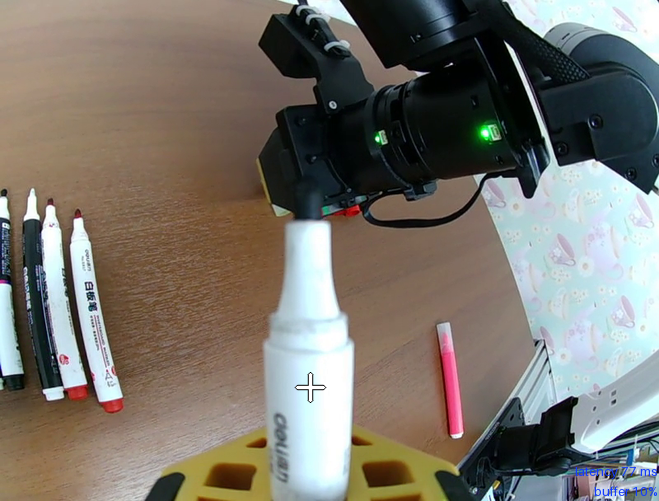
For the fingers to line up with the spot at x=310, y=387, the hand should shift 3 millimetres left.
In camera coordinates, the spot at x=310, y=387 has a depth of 49 millimetres.
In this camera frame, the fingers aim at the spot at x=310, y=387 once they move up.
